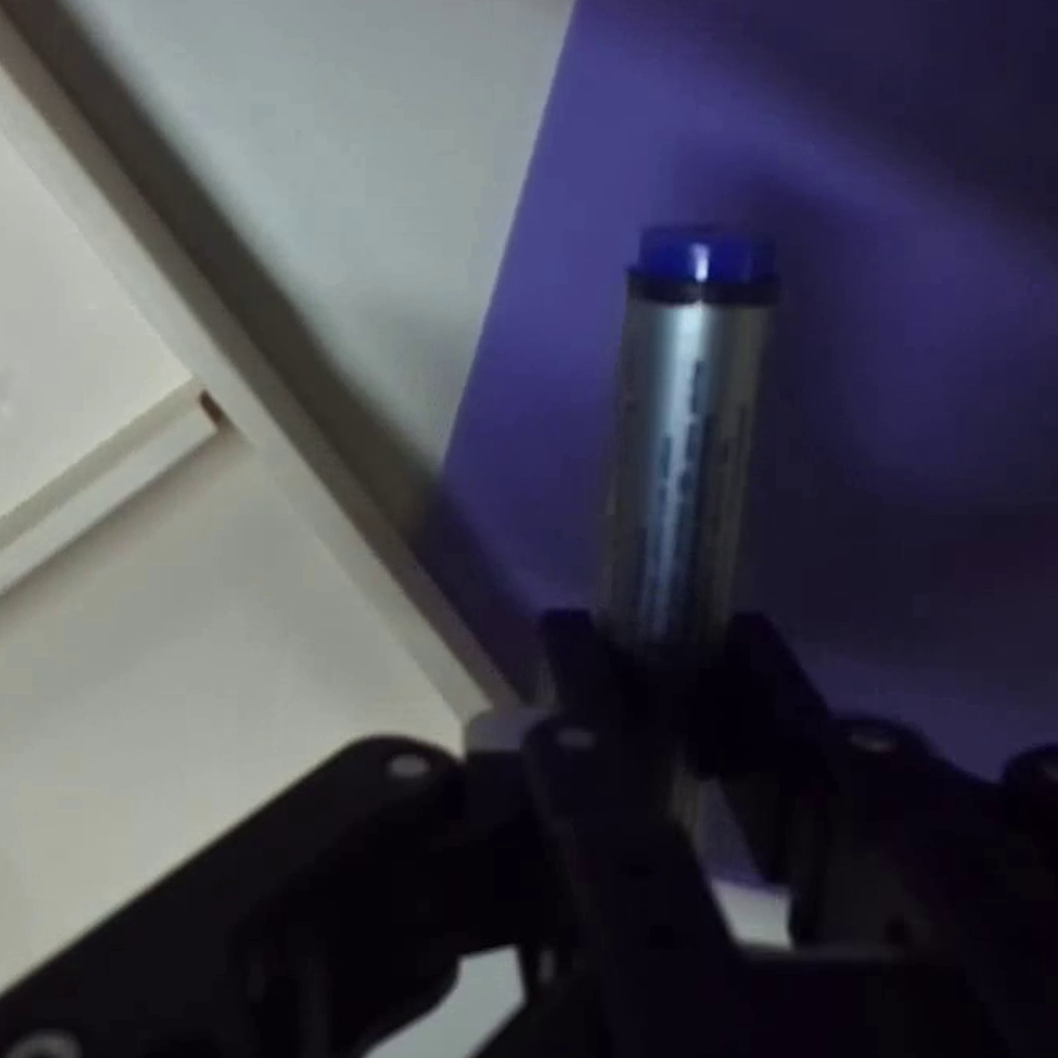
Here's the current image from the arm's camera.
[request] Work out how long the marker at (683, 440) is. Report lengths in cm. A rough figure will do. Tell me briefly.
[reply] The estimate for the length of the marker at (683, 440) is 6 cm.
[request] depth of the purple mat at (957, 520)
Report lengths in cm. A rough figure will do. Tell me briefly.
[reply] In this image, the depth of the purple mat at (957, 520) is roughly 22 cm.
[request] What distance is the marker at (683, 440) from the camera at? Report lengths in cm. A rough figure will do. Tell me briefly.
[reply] The marker at (683, 440) lies at roughly 15 cm from the camera.
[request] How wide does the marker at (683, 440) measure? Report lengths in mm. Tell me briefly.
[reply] For the marker at (683, 440), the width is 18 mm.
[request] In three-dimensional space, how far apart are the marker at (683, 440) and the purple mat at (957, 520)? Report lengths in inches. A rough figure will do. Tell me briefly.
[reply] Straight-line distance, the marker at (683, 440) to the purple mat at (957, 520): 4 in.
